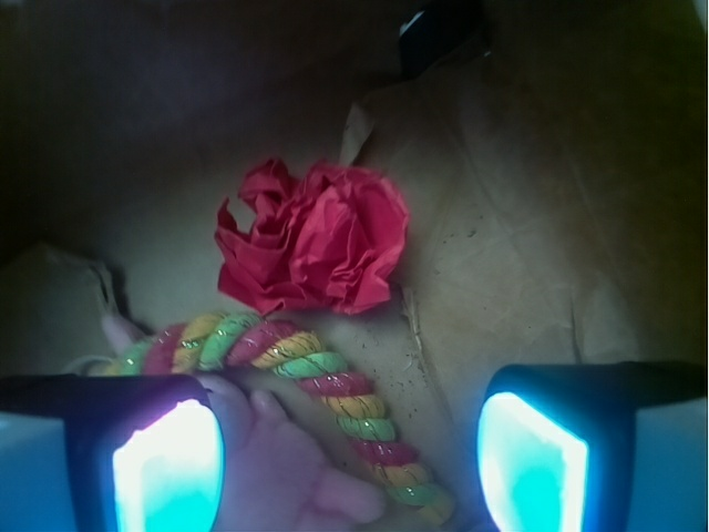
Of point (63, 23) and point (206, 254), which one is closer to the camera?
point (63, 23)

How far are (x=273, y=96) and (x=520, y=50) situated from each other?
9.0 cm

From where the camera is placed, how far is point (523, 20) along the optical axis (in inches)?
3.78

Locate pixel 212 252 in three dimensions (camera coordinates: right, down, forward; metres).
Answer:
(-0.049, -0.007, 0.142)

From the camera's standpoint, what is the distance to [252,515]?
100 mm

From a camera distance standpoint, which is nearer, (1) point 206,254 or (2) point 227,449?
(2) point 227,449

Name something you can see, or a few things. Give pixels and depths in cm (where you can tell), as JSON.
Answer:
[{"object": "pink plush", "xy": [281, 478], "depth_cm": 10.6}, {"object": "red paper", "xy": [316, 239], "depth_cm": 10.2}, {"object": "twisted rope", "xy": [321, 381]}]

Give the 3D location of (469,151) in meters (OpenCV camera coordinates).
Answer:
(0.054, -0.049, 0.148)

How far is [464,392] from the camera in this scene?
5.51 inches

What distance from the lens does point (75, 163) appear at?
0.128 meters

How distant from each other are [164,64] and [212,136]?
31 mm

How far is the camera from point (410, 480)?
0.125 metres

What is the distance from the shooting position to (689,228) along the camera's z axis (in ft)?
0.312

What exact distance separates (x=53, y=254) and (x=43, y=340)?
0.033m

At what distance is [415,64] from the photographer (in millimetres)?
145

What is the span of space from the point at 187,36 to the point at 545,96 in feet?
0.392

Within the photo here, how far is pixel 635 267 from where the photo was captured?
0.116m
